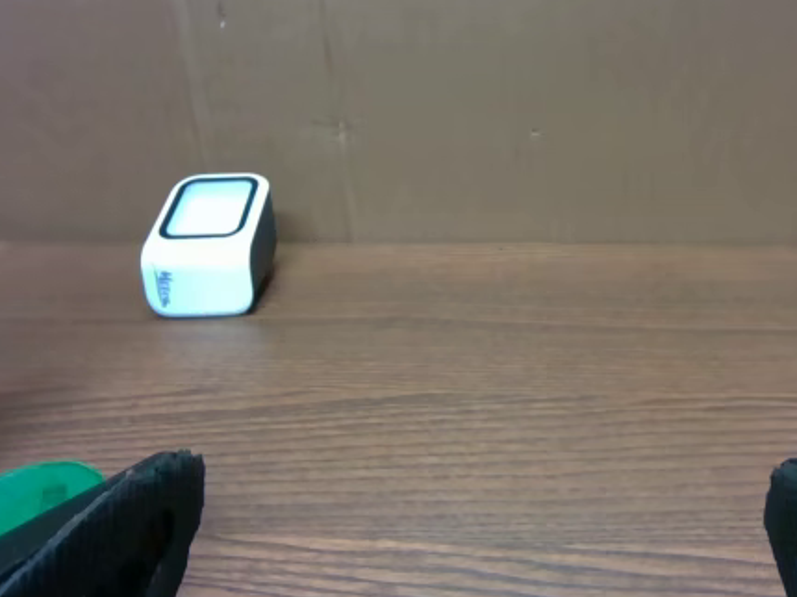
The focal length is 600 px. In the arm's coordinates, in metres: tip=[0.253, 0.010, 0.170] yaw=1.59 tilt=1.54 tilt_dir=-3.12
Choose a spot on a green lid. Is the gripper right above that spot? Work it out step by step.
Green lid: at (28, 490)
Where the gripper would land: below the picture
Offset right in the picture ≈ -0.175 m
Offset up in the picture ≈ 0.094 m
Picture right, in the arm's axes = (cos(yaw), sin(yaw)) = (cos(1.59), sin(1.59)) = (-0.019, 1.000)
Picture up, in the arm's axes = (-sin(yaw), cos(yaw)) = (-1.000, -0.019)
Move = offset right * picture right + offset up * picture up = -0.175 * (-0.019, 1.000) + 0.094 * (-1.000, -0.019) = (-0.091, -0.177) m
Target = tip + move = (0.253, 0.010) + (-0.091, -0.177) = (0.162, -0.167) m
Length of the move = sqrt((-0.091)^2 + (-0.177)^2) = 0.199 m
Lined up (within 0.02 m)? 0.199 >= 0.02, so no
